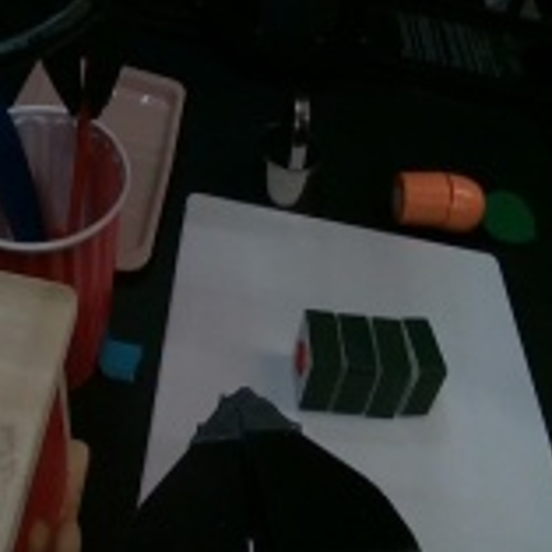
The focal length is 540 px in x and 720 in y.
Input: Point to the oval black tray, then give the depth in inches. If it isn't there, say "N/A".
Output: N/A
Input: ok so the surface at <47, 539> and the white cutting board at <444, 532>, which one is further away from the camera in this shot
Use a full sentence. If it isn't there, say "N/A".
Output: From the camera's viewpoint, the farther of the surface at <47, 539> and the white cutting board at <444, 532> is the white cutting board at <444, 532>.
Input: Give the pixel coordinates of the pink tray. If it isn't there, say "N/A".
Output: <142, 121>
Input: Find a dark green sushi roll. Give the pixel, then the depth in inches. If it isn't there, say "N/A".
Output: <370, 356>, 13in
